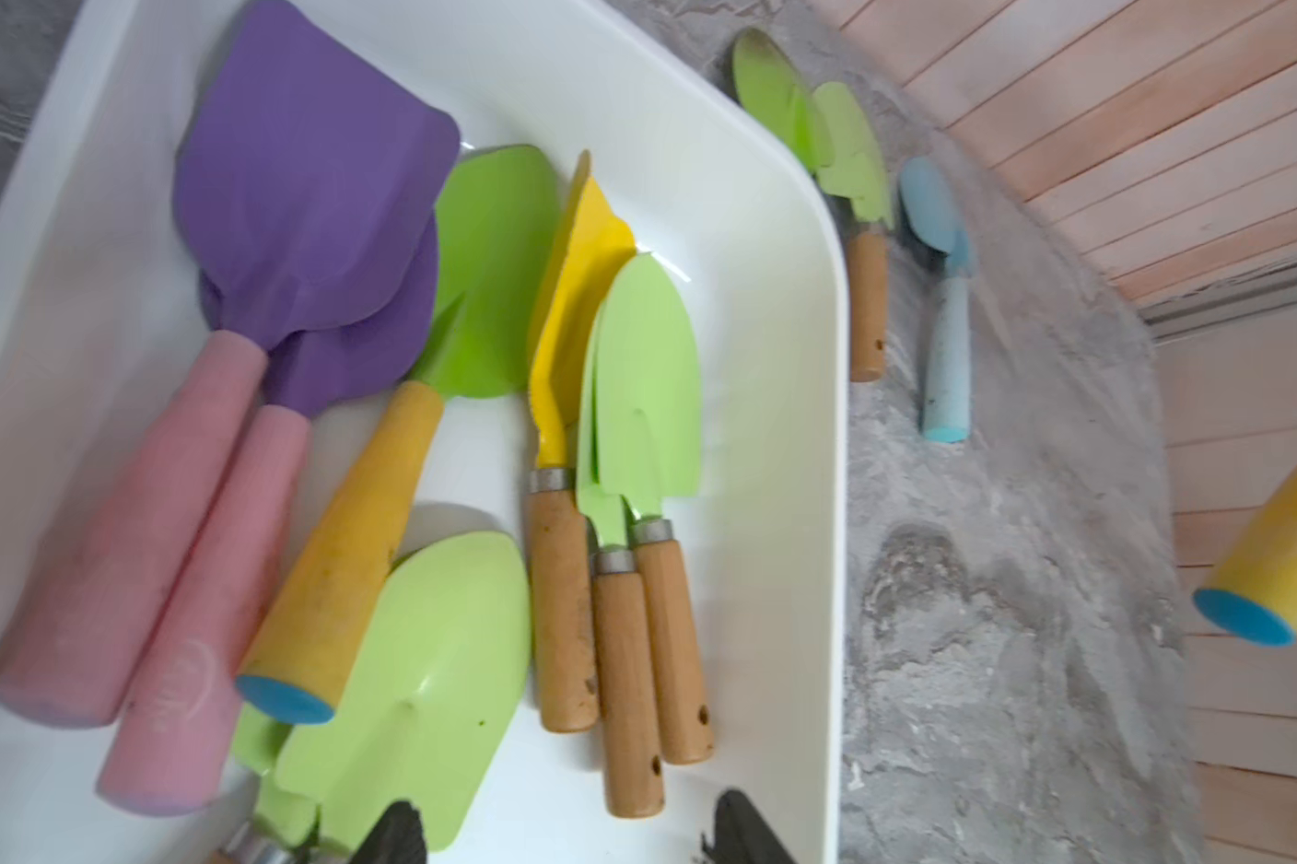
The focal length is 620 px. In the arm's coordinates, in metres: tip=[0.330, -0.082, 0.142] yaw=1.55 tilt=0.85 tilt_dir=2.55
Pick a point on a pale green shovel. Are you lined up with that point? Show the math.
Pale green shovel: at (410, 673)
Going straight down, the gripper lands at: (381, 722)
Error right in the image ~ 0.008 m
Error up in the image ~ 0.013 m
Image right, in the arm's axes = (cos(yaw), sin(yaw)) = (cos(1.55), sin(1.55)) = (0.021, 1.000)
Image up, in the arm's axes = (-sin(yaw), cos(yaw)) = (-1.000, 0.021)
Move = error right * image right + error up * image up = 0.008 * (0.021, 1.000) + 0.013 * (-1.000, 0.021) = (-0.013, 0.008) m
New position = tip + move = (0.330, -0.082) + (-0.013, 0.008) = (0.317, -0.074) m
Length of the move = sqrt((-0.013)**2 + 0.008**2) = 0.015 m
Lined up (within 0.02 m)? 0.015 < 0.02, so yes
